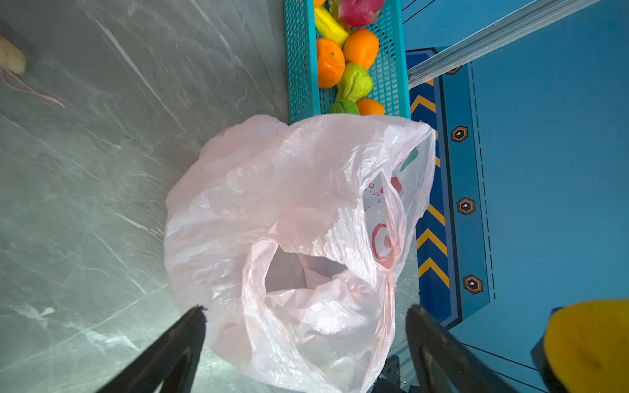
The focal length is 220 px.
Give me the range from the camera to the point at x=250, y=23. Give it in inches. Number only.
13.9

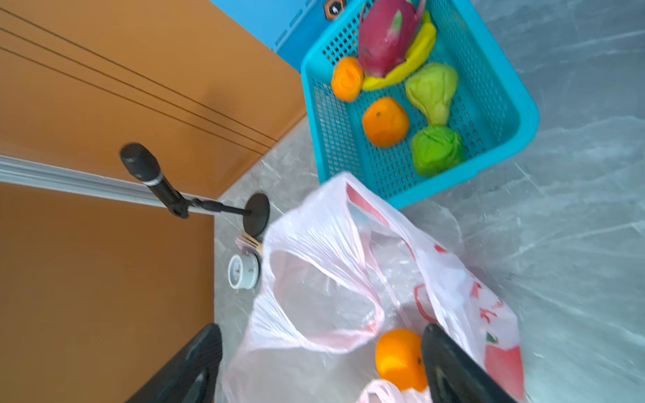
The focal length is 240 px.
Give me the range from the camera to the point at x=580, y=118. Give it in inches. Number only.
10.8

